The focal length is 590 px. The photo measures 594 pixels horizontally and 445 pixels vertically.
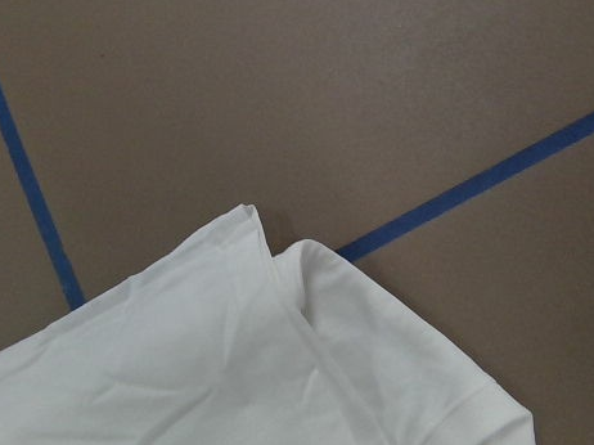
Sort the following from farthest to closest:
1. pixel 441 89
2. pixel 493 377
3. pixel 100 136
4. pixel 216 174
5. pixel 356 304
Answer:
pixel 100 136, pixel 216 174, pixel 441 89, pixel 356 304, pixel 493 377

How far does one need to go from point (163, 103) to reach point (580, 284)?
258 millimetres

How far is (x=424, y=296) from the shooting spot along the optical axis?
30.4 cm

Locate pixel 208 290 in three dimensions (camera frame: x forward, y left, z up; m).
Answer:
(0.334, 0.049, -0.038)

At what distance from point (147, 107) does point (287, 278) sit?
14.1cm

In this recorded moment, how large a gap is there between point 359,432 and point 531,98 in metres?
0.199

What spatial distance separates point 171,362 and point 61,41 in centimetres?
22.1

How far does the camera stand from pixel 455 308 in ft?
0.980

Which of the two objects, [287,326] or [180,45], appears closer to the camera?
[287,326]

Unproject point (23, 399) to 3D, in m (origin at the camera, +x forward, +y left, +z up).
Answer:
(0.345, 0.154, -0.100)

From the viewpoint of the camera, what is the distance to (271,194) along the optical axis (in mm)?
338

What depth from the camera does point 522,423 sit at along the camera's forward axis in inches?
10.90

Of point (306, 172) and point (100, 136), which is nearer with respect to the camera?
point (306, 172)

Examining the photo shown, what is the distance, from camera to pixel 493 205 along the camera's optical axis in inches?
12.05

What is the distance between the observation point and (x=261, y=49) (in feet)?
1.187

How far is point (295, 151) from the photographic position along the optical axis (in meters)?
0.341

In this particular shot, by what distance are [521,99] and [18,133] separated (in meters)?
0.306

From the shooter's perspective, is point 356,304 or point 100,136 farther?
point 100,136

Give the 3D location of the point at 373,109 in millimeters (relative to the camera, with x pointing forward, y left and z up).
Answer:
(335, -43, 64)

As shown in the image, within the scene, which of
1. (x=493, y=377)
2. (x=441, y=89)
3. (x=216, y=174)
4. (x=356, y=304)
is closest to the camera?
(x=493, y=377)

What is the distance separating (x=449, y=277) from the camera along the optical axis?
0.303 meters

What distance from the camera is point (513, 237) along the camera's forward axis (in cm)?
30.0

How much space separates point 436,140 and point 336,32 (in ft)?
0.297
